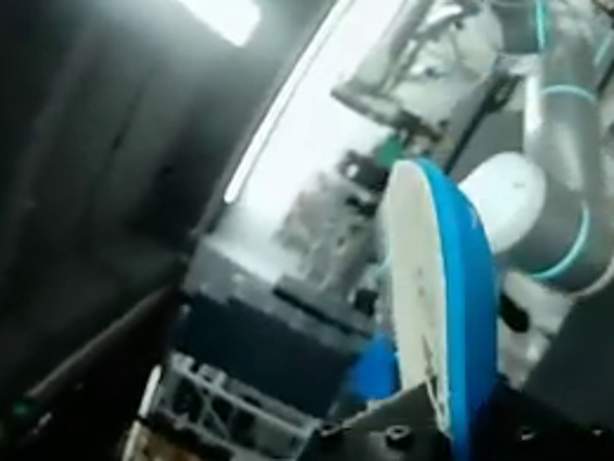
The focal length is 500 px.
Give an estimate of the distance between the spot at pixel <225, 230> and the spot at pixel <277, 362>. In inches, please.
145.4 in or so.
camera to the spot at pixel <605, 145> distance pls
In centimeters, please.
Depth: 233.8 cm.
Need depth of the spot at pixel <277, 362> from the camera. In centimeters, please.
It's roughly 198.6 cm from the lens.
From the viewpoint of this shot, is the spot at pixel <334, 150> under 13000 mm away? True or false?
True
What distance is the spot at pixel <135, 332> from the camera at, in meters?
Approximately 5.169 m.
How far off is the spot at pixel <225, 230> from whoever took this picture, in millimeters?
5557 mm from the camera.
